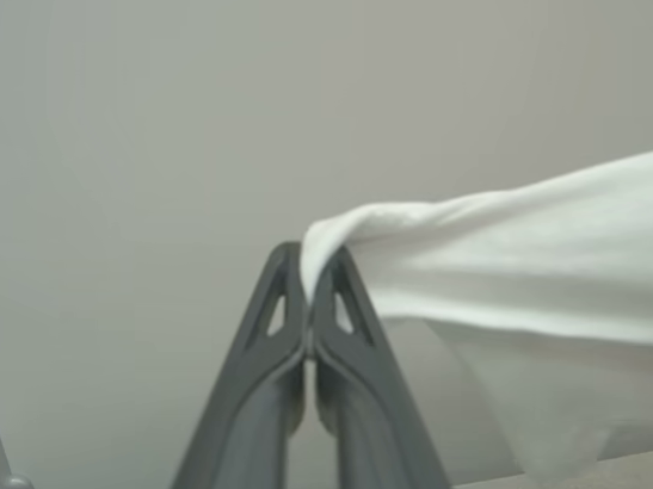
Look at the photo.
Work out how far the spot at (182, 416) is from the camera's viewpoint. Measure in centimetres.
71.7 centimetres
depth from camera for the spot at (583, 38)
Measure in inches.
23.0 inches
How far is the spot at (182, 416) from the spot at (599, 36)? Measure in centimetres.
63.0 centimetres
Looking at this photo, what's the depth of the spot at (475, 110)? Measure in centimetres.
60.0 centimetres
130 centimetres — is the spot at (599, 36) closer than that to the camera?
yes
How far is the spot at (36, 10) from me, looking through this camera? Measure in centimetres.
50.7 centimetres
